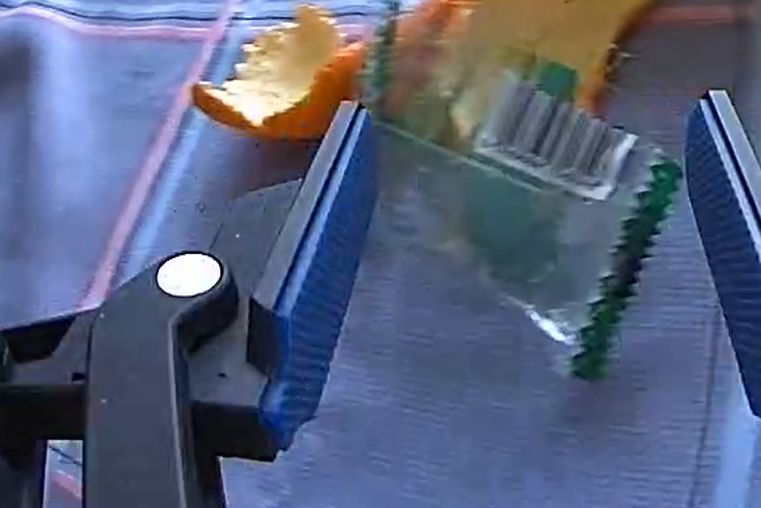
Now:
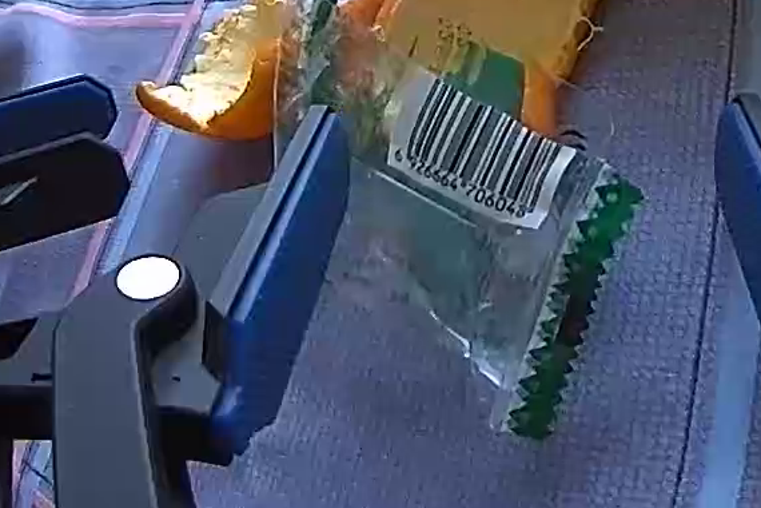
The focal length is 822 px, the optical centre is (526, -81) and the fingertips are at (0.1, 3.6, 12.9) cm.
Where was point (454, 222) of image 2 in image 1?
[528, 197]
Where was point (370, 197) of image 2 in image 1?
[450, 177]
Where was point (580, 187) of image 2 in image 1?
[637, 166]
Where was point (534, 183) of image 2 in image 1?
[604, 162]
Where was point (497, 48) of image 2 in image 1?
[556, 59]
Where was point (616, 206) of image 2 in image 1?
[664, 182]
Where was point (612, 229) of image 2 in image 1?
[662, 199]
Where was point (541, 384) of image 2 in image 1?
[597, 332]
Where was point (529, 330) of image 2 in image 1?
[589, 287]
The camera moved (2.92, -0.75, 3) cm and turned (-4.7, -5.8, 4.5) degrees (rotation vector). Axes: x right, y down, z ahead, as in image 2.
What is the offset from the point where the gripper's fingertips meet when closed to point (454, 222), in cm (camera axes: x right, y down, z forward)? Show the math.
Match in image 1: (528, 197)
Lens distortion: large, but it has little effect on this depth
With the camera's turn undone = (528, 197) rotated by (4.7, 5.8, -4.5) degrees = (629, 121)
Disparity in x = 629 − 454 = 175 px
Pixels from centre = 629 − 526 = 103 px
Depth = (focal length × move right − pixels from centre × move ahead) / disparity = (822 × 2.92 − 103 × 3) / 175 = (2400.24 − 309) / 175 = 2091.24 / 175 = 11.9 cm
Right of the camera ≈ -1.1 cm
Down from the camera ≈ 4.6 cm
From the fingertips = (right, down, depth) − fingertips = (-1.1, 4.6, 11.9) − (0.1, 3.6, 12.9) = (-1.2, 1.0, -1.0) cm
Between the fingers? yes
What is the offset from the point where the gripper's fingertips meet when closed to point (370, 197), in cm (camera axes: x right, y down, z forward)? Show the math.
Match in image 1: (450, 177)
Lens distortion: large, but it has little effect on this depth
With the camera's turn undone = (450, 177) rotated by (4.7, 5.8, -4.5) degrees = (551, 106)
Disparity in x = 551 − 370 = 181 px
Pixels from centre = 551 − 526 = 25 px
Depth = (focal length × move right − pixels from centre × move ahead) / disparity = (822 × 2.92 − 25 × 3) / 181 = (2400.24 − 75) / 181 = 2325.24 / 181 = 12.8 cm
Right of the camera ≈ -2.6 cm
Down from the camera ≈ 4.6 cm
From the fingertips = (right, down, depth) − fingertips = (-2.6, 4.6, 12.8) − (0.1, 3.6, 12.9) = (-2.7, 1.0, -0.1) cm
Between the fingers? maybe
